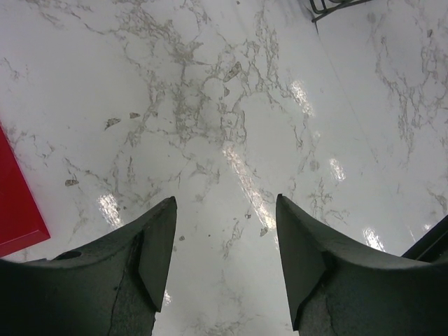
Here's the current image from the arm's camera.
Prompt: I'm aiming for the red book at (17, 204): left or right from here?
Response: Left

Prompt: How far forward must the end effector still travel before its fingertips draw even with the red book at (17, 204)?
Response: 3.8 centimeters

